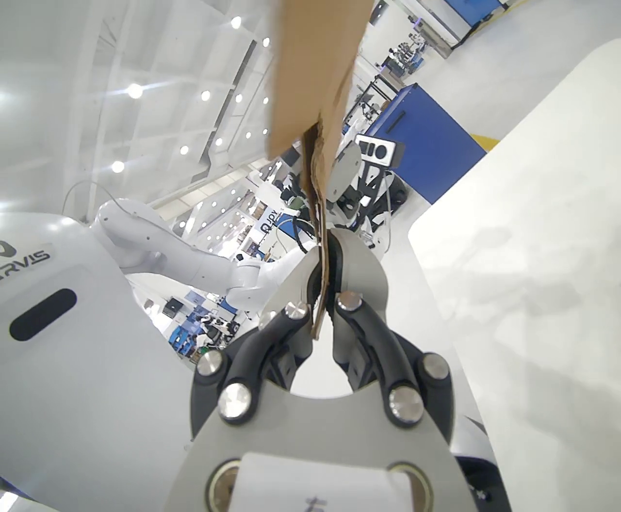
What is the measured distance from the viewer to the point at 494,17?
4.08 m

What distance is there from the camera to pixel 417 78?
17.744 ft

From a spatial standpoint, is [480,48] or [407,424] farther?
[480,48]

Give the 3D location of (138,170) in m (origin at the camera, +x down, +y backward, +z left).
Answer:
(-1.549, -4.464, 3.601)

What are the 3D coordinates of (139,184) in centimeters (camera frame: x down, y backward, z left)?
(-133.1, -467.2, 374.7)

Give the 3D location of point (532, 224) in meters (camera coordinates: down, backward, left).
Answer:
(-0.036, -0.349, -0.331)

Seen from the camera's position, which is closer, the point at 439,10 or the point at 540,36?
the point at 540,36

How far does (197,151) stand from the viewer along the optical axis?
5.42 metres

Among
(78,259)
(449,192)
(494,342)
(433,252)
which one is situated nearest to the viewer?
(78,259)

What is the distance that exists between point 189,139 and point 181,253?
584.1cm

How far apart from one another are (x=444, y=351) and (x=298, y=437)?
4.160 feet

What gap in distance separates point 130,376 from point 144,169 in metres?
5.71

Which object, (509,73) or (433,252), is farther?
(509,73)

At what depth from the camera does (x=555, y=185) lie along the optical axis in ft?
1.16

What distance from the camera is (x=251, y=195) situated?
6052 mm

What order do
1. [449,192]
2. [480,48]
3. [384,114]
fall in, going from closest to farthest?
[449,192] → [384,114] → [480,48]

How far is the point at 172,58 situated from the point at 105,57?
43.78 inches

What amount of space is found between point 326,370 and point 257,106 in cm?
675.9

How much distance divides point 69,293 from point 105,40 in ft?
14.93

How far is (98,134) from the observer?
11.154 feet

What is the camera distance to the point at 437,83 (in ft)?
15.18

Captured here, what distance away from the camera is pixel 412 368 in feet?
0.23

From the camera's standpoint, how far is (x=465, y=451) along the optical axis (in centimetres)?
47.7
